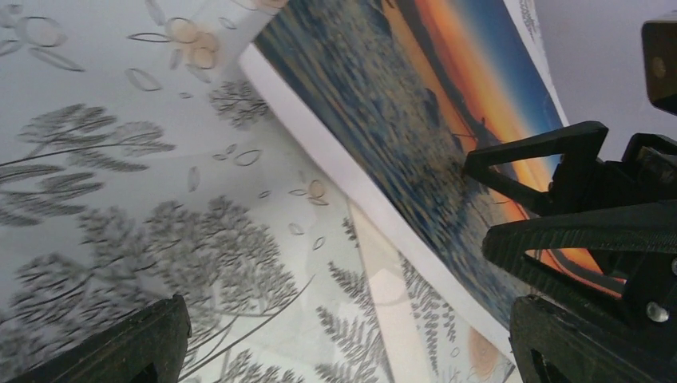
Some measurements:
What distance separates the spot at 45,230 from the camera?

The image puts the spot at 45,230 at a depth of 8.2 cm.

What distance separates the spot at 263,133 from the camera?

The image puts the spot at 263,133 at a depth of 12.7 cm.

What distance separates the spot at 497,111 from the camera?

The image puts the spot at 497,111 at a depth of 27.3 cm.

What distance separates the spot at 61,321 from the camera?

The image puts the spot at 61,321 at a depth of 8.2 cm.

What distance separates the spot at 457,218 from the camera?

The image puts the spot at 457,218 at a depth of 20.7 cm.

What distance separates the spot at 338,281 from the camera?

The image puts the spot at 338,281 at a depth of 14.3 cm.

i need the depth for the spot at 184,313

Looking through the camera, the spot at 184,313 is about 9.5 cm away.

